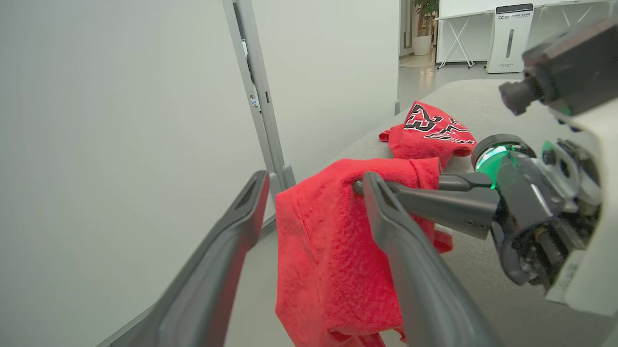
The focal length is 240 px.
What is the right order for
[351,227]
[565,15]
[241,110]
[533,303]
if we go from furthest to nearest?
1. [565,15]
2. [241,110]
3. [533,303]
4. [351,227]

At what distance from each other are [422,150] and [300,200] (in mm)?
326

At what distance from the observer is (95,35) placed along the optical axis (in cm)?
39.7

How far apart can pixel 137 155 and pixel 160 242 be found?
0.217 metres

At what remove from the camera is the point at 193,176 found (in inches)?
23.17

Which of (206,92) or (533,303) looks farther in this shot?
(206,92)

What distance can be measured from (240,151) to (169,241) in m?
0.290

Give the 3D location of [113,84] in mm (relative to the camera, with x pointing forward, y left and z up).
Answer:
(432, 370, 155)

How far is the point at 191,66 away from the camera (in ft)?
1.742

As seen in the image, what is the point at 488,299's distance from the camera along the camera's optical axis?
1.143 feet

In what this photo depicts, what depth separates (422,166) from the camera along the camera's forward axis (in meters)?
0.149

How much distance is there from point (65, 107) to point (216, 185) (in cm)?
33.9

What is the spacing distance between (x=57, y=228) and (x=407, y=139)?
26.46 inches

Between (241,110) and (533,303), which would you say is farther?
(241,110)

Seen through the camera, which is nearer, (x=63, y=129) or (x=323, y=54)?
(x=63, y=129)

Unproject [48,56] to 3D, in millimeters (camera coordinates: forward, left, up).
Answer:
(357, 425, 178)

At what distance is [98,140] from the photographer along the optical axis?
0.432 meters

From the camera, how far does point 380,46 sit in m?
1.099

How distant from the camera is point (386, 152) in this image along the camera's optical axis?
20.95 inches

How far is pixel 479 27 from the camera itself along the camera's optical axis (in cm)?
266.9

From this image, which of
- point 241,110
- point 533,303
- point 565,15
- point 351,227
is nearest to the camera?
point 351,227

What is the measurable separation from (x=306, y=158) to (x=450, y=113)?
1.574 ft

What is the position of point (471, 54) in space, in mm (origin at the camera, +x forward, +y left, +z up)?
(2851, -1995, 1372)
